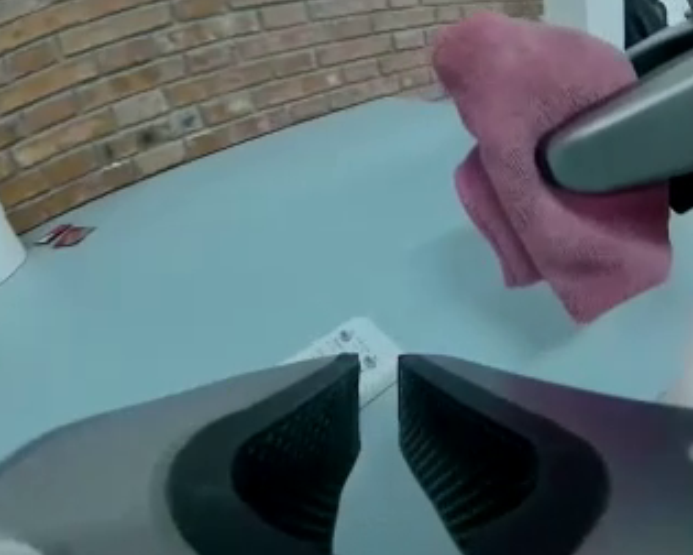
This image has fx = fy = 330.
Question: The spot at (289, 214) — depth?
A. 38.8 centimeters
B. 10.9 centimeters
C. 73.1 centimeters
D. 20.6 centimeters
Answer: A

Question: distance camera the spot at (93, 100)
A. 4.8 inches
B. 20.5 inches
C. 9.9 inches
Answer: B

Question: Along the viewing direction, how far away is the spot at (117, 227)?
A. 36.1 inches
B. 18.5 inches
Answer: B

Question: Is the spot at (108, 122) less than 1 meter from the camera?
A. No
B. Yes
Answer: B

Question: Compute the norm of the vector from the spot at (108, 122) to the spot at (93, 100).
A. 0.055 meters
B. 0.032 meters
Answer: A

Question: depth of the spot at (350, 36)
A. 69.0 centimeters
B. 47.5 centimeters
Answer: A

